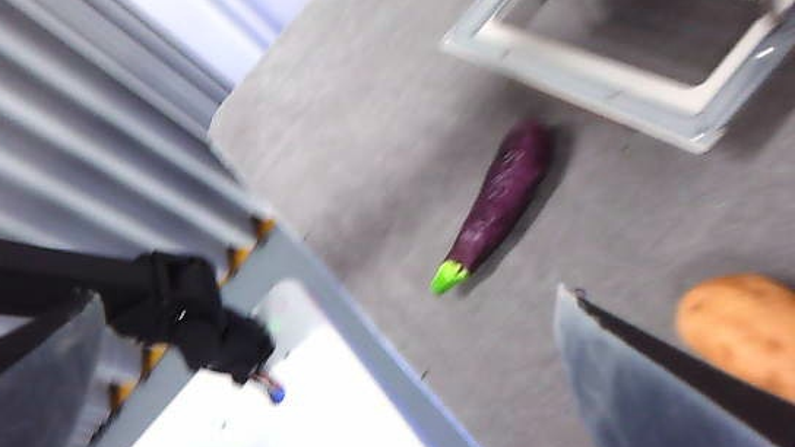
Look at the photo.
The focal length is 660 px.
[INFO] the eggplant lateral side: Right.
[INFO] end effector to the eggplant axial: 15.0 in.
